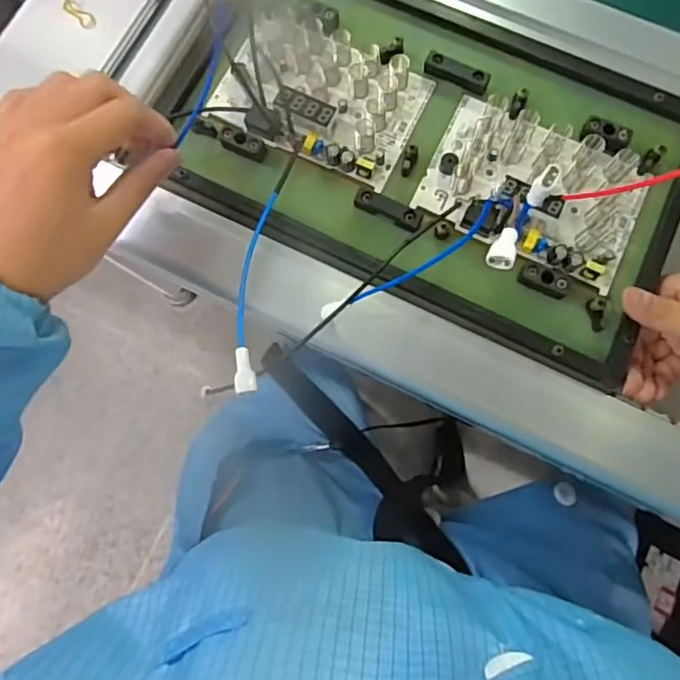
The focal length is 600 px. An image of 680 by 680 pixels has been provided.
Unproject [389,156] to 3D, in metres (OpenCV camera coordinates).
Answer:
(0.034, -0.124, 0.390)

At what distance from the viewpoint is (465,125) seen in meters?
0.388

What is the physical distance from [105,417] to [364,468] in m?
0.814

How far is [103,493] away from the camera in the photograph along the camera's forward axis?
115.5 centimetres

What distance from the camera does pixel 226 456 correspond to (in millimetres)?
552

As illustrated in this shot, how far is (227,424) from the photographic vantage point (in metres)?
0.617

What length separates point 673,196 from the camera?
0.370 meters

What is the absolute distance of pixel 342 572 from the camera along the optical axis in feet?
0.900

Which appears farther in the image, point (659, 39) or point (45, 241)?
point (659, 39)

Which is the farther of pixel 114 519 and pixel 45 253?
pixel 114 519

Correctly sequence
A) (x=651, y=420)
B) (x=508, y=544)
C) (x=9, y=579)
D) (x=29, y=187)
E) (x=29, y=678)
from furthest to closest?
(x=9, y=579)
(x=508, y=544)
(x=651, y=420)
(x=29, y=187)
(x=29, y=678)

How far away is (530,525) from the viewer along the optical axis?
50.9 cm

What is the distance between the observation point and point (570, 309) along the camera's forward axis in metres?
0.373

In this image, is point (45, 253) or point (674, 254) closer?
point (45, 253)

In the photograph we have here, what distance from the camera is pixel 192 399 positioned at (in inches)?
46.00

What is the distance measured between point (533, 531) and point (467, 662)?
28.7cm

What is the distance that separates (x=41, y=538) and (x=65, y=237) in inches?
39.32

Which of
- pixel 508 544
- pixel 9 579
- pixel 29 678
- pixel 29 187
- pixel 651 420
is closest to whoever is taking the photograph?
pixel 29 678

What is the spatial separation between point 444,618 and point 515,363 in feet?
0.503

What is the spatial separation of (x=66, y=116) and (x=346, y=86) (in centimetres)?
19.2

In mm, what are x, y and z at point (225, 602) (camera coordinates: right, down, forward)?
(-45, 103, 266)

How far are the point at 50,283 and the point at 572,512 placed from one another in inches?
17.61

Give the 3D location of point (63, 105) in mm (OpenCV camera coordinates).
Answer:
(-133, -114, 283)
